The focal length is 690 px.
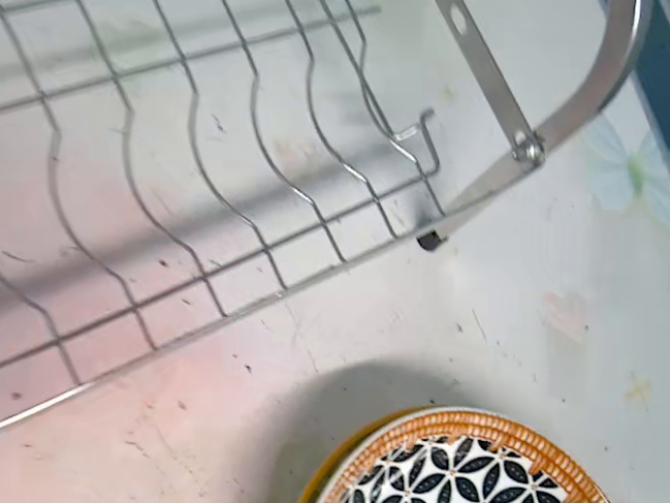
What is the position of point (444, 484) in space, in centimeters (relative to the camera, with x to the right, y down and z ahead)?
(5.2, 10.6, 33.5)

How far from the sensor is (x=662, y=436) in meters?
0.463

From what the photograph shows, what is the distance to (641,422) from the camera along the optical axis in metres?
0.458

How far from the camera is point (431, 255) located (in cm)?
41.7

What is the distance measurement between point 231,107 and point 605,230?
0.875ft

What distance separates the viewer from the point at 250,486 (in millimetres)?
303

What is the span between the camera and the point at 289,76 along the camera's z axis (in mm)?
408

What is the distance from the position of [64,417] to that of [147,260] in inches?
3.18

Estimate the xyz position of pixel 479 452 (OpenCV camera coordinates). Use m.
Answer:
(0.067, 0.091, 0.338)

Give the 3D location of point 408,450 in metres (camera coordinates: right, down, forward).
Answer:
(0.033, 0.086, 0.317)

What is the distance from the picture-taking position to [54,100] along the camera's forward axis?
0.325 meters

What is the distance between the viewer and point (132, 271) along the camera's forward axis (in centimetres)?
31.3

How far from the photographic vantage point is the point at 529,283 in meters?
0.452

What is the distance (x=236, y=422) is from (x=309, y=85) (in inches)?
7.33

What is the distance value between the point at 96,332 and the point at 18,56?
12.6 cm

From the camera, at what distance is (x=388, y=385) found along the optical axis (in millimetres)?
367

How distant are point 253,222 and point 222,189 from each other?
0.071 ft

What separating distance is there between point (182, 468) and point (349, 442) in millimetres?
74
